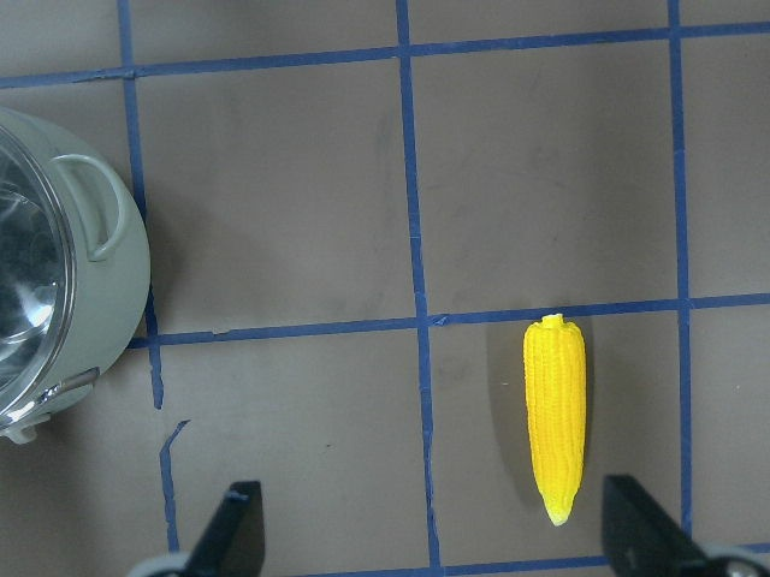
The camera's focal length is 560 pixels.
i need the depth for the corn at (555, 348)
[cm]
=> Approximately 46.1 cm
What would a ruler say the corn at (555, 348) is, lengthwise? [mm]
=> Approximately 186 mm
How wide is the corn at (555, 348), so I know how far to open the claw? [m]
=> Approximately 0.046 m
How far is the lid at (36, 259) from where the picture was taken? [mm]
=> Approximately 461 mm
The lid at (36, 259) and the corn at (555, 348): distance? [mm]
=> Approximately 435 mm
